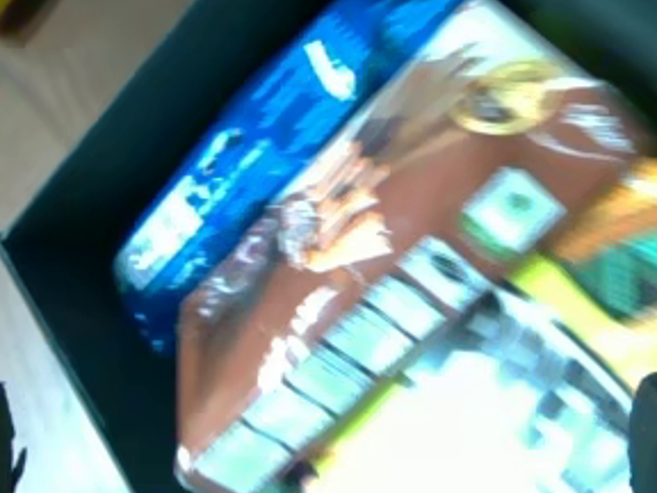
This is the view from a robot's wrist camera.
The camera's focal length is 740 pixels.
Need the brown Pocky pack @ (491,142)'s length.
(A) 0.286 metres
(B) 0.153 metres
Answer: (B)
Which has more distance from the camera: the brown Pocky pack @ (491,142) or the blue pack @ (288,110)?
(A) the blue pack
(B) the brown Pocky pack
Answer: (A)
